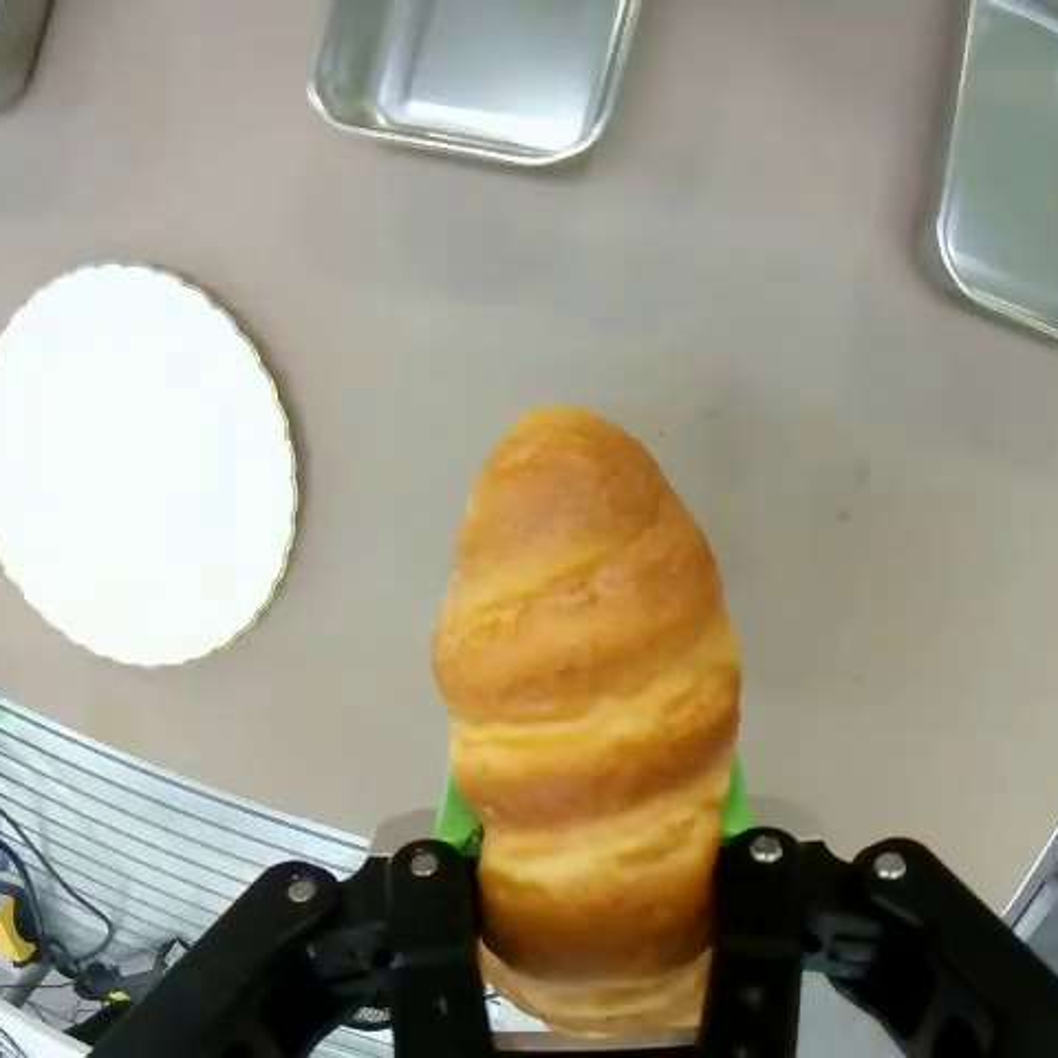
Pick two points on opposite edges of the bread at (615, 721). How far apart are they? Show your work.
Physical span: about 4.0 cm
Edges: (450, 721), (737, 721)
Span in pixels = 737 - 450 = 287 px
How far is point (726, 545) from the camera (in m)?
0.374
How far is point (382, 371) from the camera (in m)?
0.367
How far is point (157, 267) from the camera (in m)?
0.361
